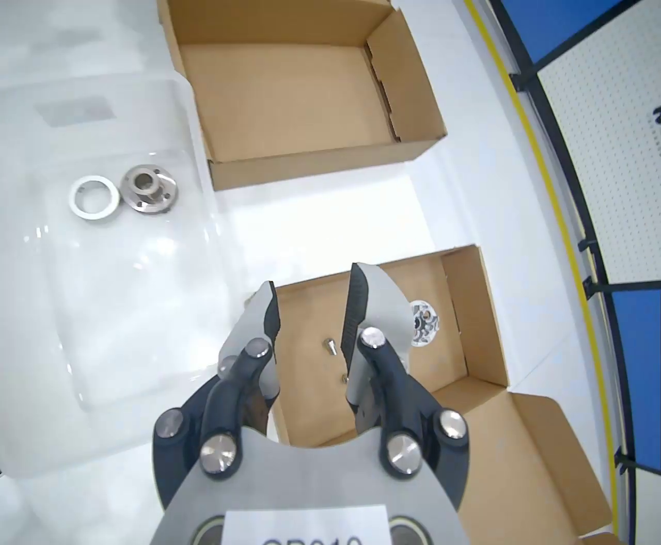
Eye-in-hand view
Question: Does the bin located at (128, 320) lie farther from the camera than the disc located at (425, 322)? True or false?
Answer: False.

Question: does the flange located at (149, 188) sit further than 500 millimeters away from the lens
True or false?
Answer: False.

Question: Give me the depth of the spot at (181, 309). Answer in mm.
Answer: The depth is 278 millimeters.

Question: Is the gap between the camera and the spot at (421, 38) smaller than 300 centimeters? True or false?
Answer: True.

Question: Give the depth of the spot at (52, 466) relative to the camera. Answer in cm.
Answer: The spot at (52, 466) sits about 22.3 centimeters away.

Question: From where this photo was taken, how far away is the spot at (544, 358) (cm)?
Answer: 136.5 centimeters from the camera.

